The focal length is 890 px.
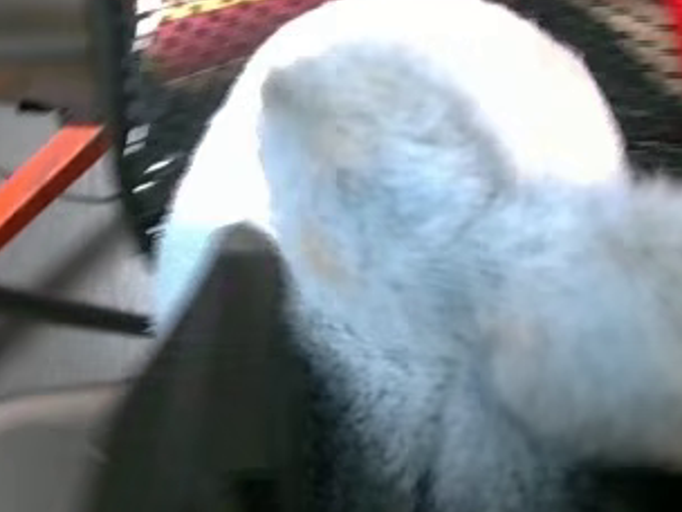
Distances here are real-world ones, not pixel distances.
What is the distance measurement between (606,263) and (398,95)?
0.085 feet

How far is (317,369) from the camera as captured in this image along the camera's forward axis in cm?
8.0

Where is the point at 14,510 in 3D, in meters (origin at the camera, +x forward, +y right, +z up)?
(0.297, -0.106, -0.082)

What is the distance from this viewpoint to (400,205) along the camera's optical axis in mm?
77

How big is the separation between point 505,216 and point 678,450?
2.2 centimetres

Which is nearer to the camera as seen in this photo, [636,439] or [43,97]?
[636,439]

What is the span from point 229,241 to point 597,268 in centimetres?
3.6

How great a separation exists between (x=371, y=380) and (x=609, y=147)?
3.5cm

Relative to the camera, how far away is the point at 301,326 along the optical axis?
0.263ft

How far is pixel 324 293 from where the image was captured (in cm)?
8.0

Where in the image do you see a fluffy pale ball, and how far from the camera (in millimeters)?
(474,257), 72 millimeters

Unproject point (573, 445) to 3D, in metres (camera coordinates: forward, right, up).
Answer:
(0.066, 0.017, -0.014)

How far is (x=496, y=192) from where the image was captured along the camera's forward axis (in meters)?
0.076

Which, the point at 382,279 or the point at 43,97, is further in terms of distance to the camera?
the point at 43,97

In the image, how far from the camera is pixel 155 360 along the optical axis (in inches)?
2.88

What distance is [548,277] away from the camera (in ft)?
0.222

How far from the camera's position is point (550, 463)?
2.75 inches
